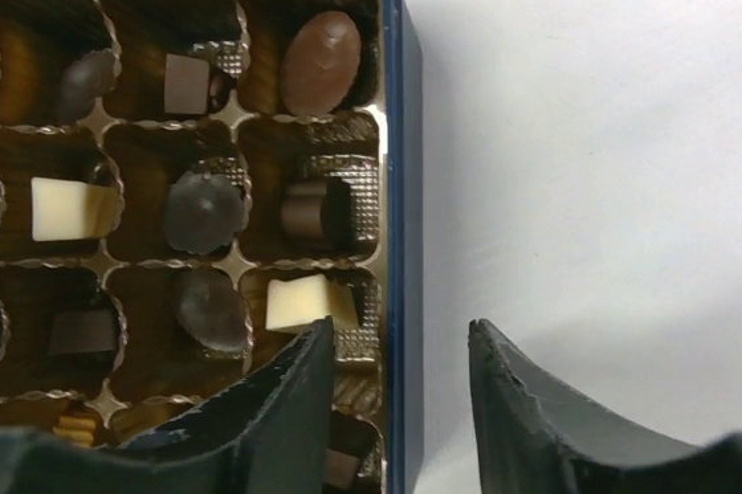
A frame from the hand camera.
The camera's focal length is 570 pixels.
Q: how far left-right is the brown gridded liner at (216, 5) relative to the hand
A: left by 5.7 cm
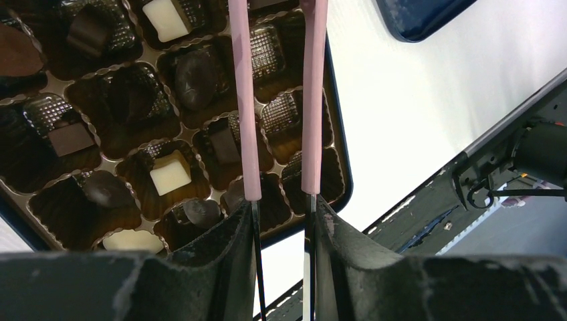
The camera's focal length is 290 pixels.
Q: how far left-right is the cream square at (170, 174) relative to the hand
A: left by 7.0 cm
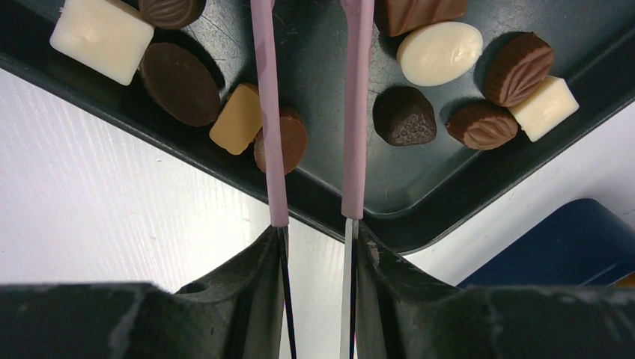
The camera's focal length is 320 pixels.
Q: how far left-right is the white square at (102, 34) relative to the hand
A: left by 7.8 cm
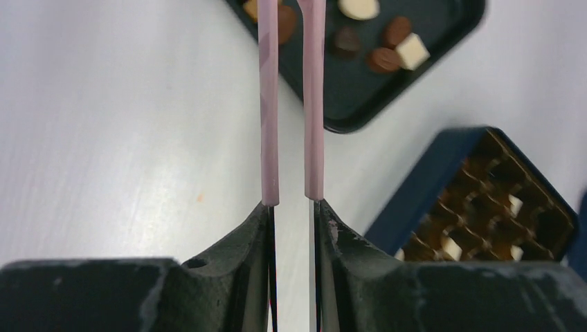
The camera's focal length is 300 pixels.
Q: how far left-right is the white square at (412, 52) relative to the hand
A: right by 12.0 cm
